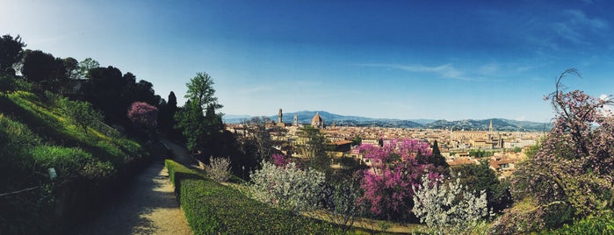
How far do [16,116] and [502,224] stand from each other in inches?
831

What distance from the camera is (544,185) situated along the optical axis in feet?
30.1

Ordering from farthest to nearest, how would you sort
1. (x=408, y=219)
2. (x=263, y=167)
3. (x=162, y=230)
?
(x=408, y=219), (x=263, y=167), (x=162, y=230)

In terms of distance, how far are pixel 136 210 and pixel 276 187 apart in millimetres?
5718

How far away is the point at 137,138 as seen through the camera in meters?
34.8

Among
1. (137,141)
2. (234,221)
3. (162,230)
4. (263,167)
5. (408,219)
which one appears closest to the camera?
(234,221)

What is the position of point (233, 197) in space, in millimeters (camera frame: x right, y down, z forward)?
(-2581, 2812, 10422)

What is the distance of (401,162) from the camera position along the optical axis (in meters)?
19.6

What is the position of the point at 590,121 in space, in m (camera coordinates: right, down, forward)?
(8.19, 0.11, 8.60)

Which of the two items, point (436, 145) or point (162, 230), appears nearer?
point (162, 230)

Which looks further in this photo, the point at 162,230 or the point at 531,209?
the point at 162,230

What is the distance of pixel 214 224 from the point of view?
25.1 feet

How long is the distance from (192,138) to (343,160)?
17.0 metres

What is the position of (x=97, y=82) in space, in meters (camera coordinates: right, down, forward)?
(-25.96, -4.29, 36.84)

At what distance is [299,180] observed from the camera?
13.3 meters

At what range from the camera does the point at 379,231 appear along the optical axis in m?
16.5

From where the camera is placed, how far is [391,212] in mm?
22391

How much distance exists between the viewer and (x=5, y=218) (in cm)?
669

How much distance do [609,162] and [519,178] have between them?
2209mm

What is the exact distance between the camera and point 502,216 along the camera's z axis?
342 inches

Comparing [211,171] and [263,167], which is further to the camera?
[211,171]

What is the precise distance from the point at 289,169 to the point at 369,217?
11115 millimetres

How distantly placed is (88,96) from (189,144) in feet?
48.7
